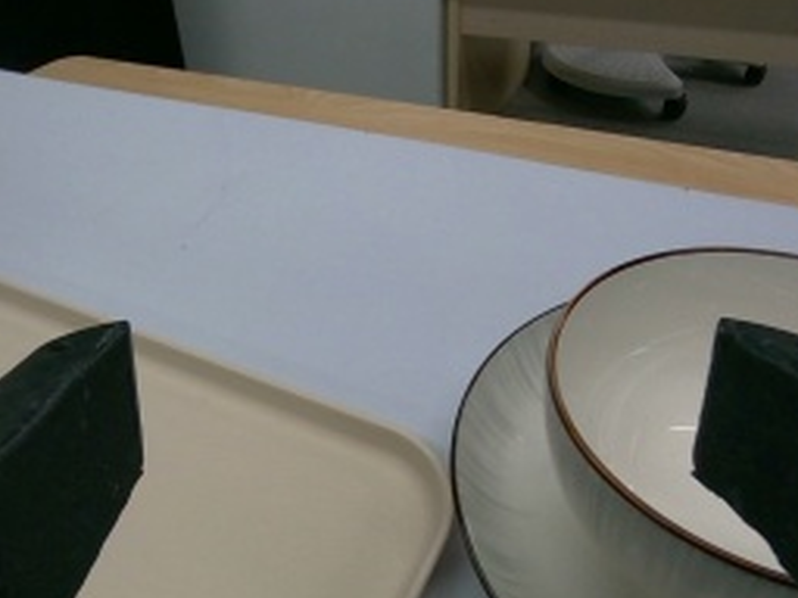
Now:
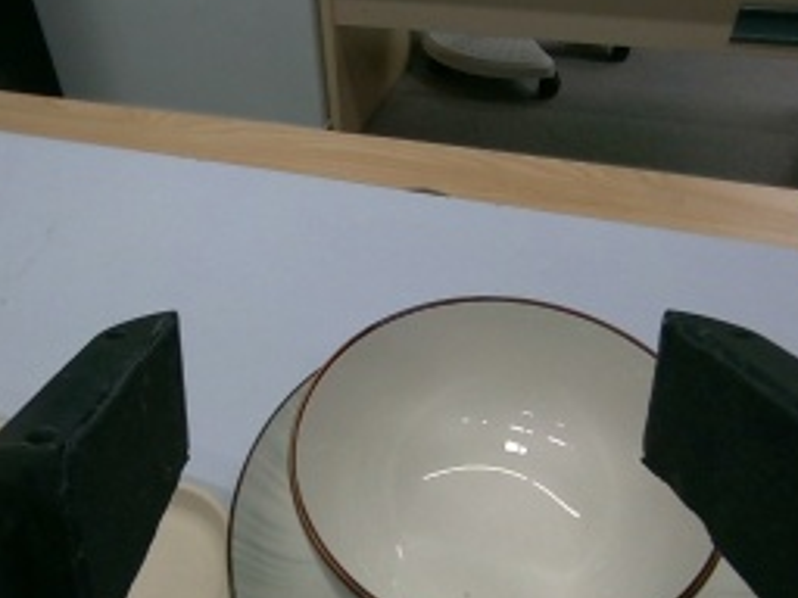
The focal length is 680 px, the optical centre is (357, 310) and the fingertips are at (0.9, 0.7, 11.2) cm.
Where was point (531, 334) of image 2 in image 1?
[794, 289]
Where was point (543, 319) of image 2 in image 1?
out of view
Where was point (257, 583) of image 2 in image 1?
[483, 524]
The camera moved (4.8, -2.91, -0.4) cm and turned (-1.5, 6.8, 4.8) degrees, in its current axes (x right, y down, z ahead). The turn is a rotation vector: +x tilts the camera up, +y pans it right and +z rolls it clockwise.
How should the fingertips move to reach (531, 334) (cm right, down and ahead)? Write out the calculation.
Same point in image 1: (794, 289)
Lens distortion: small
Corrected for the turn = (794, 289) rotated by (1.5, -6.8, -4.8) degrees = (685, 242)
Disparity in x = 685 - 531 = 154 px
Pixels from centre = 685 - 357 = 328 px
Depth = (focal length * move right - pixels from centre * move ahead) / disparity = (680 * 4.8 - 328 * (-0.4)) / 154 = (3264 - (-131.2)) / 154 = 3395.2 / 154 = 22.0 cm
Right of the camera = (x - centre x) * depth / focal length = (531 - 357) * 22.0 / 680 = 5.6 cm
Down from the camera = (y - centre y) * depth / focal length = (334 - 310) * 22.0 / 680 = 0.8 cm
Offset = (right, down, depth) - fingertips = (5.6, 0.8, 22.0) - (0.9, 0.7, 11.2) = (4.7, 0.1, 10.8) cm
Between the fingers? no
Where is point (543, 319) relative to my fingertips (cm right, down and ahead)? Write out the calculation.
Same point in image 1: out of view, so can't triangulate
Depth by eye ≈ 21.7 cm
Right of the camera = (x - centre x) * depth / focal length = (543 - 357) * 21.7 / 680 = 5.9 cm
Down from the camera = (y - centre y) * depth / focal length = (319 - 310) * 21.7 / 680 = 0.3 cm
Offset = (right, down, depth) - fingertips = (5.9, 0.3, 21.7) - (0.9, 0.7, 11.2) = (5.0, -0.4, 10.5) cm
Between the fingers? no
